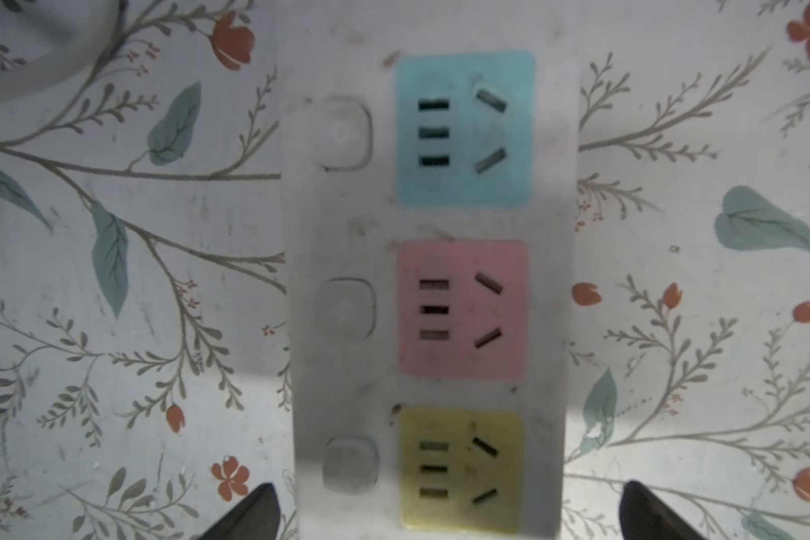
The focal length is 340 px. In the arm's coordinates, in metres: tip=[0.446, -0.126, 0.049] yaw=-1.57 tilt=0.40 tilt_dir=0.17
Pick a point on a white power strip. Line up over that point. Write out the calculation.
White power strip: pixel (550, 297)
Spot straight below the gripper: (447, 499)
Offset right in the picture: about 0.026 m
Offset up in the picture: about 0.053 m
Picture right, in the arm's axes = (cos(yaw), sin(yaw)) = (cos(-1.57), sin(-1.57)) = (0.001, -1.000)
Picture up, in the arm's axes = (-sin(yaw), cos(yaw)) = (1.000, 0.001)
Move = offset right * picture right + offset up * picture up = 0.026 * (0.001, -1.000) + 0.053 * (1.000, 0.001) = (0.053, -0.026) m
Goal = tip + move = (0.446, -0.126) + (0.053, -0.026) = (0.499, -0.152) m
Length of the move = sqrt(0.053^2 + (-0.026)^2) = 0.059 m
Already lined up (within 0.02 m)? 0.059 >= 0.02, so no
